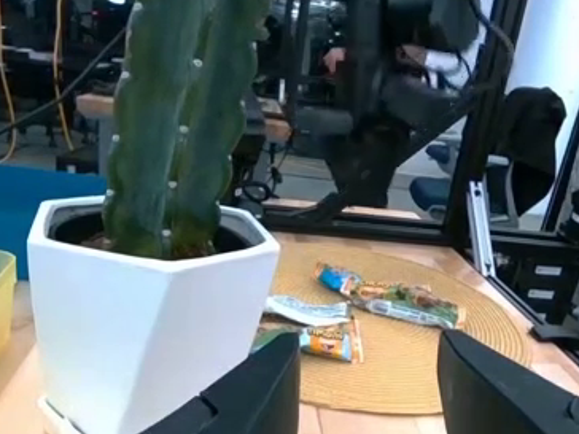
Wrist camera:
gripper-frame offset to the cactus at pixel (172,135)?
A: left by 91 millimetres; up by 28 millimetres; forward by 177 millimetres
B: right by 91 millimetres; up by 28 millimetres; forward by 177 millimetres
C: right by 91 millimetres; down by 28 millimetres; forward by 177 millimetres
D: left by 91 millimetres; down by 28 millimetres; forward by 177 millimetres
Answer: A
